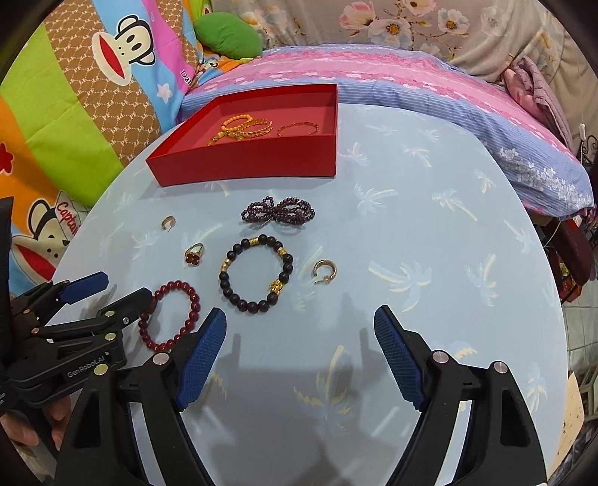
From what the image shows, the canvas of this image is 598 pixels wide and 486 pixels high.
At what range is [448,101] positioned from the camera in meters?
0.34

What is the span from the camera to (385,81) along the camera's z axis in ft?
1.27

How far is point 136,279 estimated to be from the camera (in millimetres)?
189

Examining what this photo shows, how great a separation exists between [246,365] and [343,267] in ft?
0.33

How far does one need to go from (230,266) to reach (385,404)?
0.513 ft

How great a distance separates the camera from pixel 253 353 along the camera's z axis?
144mm

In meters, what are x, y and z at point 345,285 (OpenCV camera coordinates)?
(0.034, 0.024, 0.166)

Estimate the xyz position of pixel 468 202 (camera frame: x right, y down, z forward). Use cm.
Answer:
(18.5, -5.4, 20.0)

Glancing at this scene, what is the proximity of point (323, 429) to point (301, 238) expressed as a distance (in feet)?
0.48

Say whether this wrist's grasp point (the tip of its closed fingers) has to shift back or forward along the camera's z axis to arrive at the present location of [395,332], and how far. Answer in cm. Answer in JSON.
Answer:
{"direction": "back", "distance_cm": 4.0}

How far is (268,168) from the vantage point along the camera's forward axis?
23.6cm

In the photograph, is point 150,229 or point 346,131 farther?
point 346,131

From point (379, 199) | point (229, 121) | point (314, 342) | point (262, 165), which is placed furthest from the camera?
point (229, 121)

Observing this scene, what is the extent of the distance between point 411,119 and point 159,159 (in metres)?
0.40

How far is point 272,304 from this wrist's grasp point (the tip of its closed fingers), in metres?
0.04

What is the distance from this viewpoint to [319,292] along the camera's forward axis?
0.17 metres

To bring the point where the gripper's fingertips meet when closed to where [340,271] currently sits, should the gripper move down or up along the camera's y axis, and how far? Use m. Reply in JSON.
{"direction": "up", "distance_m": 0.022}

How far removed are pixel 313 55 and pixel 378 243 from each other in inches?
35.25

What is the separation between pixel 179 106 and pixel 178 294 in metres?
0.55

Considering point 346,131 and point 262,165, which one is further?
point 346,131

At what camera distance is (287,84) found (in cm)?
40.9

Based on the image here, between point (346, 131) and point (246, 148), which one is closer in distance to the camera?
point (246, 148)

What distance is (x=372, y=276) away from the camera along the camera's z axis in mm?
167

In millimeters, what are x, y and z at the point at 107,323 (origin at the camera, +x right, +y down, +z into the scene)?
(-114, 43, 98)

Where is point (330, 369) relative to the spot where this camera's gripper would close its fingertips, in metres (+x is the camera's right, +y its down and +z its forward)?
(0.019, 0.038, 0.003)

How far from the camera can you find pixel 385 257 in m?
0.17

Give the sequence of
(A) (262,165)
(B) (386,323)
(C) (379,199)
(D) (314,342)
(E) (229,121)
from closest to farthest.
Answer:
(B) (386,323) < (D) (314,342) < (C) (379,199) < (A) (262,165) < (E) (229,121)
